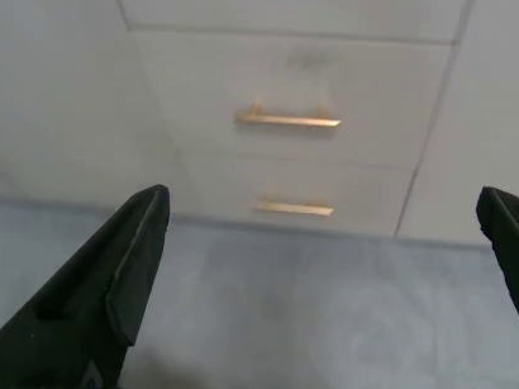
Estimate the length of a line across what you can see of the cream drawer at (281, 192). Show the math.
Physical size ≈ 39.8 cm
Endpoints: (193, 184), (401, 203)
Apparent size = √((401 - 193)² + (203 - 184)²) = 209 px
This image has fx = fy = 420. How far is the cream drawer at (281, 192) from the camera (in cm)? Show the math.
Distance = focal length × physical size / apparent size = 420 × 39.8 / 209 = 80.0 cm
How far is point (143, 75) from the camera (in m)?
0.580
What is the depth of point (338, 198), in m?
0.788
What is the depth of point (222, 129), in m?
0.660
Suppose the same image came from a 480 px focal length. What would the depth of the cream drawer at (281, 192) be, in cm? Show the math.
Distance = focal length × physical size / apparent size = 480 × 39.8 / 209 = 91.4 cm
